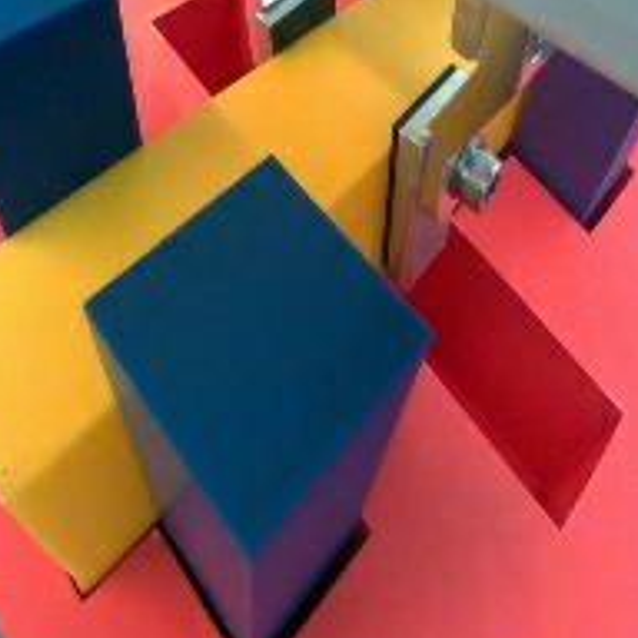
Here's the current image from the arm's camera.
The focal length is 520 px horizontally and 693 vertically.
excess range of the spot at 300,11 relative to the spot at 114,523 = 0.031 m
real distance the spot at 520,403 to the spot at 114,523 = 0.121 m
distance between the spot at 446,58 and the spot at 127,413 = 0.101 m
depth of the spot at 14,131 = 0.086 m
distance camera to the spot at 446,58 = 0.129 m
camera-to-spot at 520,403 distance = 0.163 m
